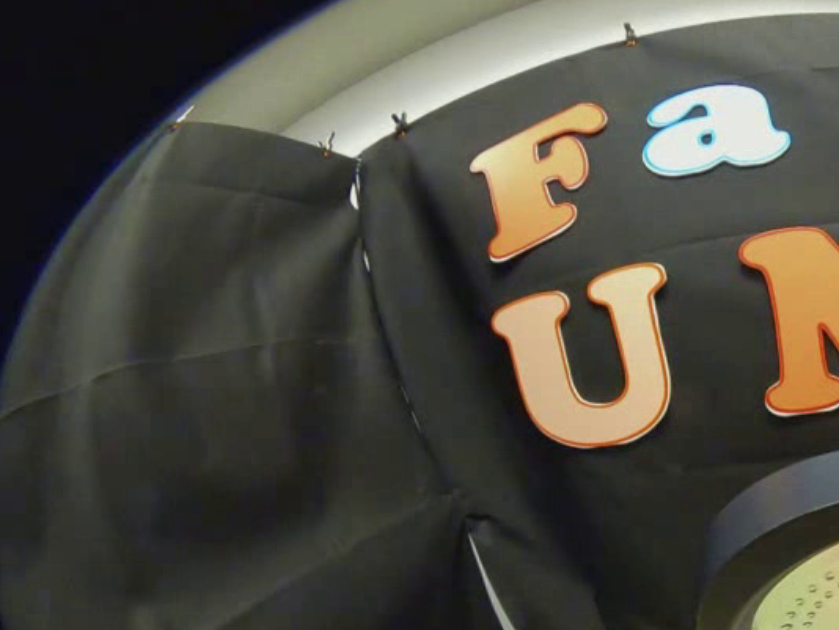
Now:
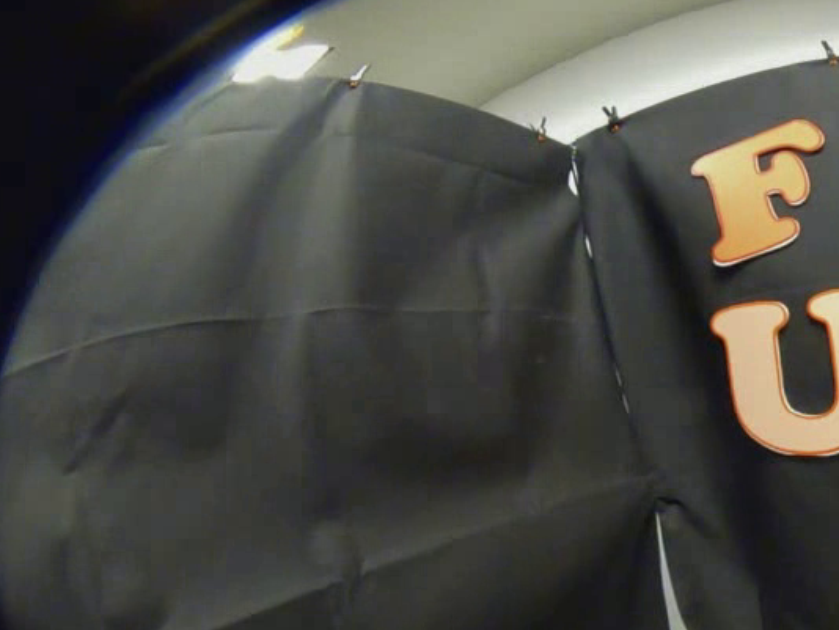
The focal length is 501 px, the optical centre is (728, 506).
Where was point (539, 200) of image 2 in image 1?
[317, 219]
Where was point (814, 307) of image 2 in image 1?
[594, 290]
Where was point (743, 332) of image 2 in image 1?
[525, 327]
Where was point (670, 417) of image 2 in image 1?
[462, 428]
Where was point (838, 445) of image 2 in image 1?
[635, 430]
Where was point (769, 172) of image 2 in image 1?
[547, 159]
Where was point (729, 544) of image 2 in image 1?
[548, 551]
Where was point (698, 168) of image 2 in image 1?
[477, 164]
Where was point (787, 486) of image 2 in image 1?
[595, 481]
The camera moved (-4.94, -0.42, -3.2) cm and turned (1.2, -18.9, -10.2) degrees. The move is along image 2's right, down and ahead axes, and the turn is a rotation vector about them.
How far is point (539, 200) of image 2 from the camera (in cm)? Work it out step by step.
Same point in image 1: (317, 219)
Lens distortion: too large to triangulate
Depth ≈ 80.1 cm
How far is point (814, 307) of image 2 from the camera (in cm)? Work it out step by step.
Same point in image 1: (594, 290)
Lens distortion: too large to triangulate
Depth ≈ 75.6 cm
